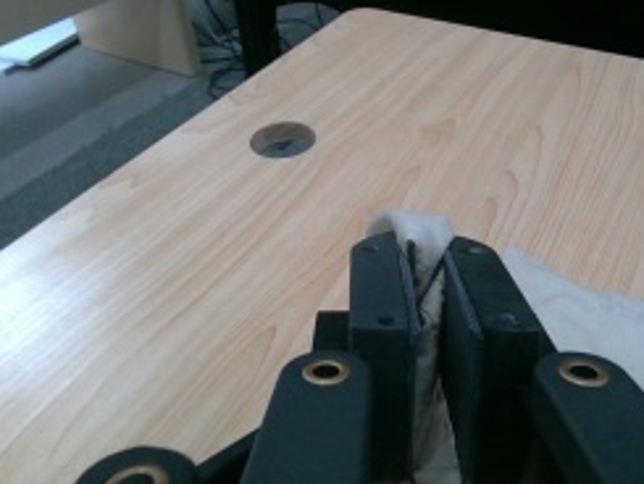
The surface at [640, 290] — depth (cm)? 29.4 centimetres or so.
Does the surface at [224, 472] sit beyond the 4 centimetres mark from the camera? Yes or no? Yes
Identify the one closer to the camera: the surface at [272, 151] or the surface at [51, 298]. The surface at [51, 298] is nearer the lens.
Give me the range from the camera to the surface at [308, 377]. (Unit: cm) About 7.2 centimetres from the camera.
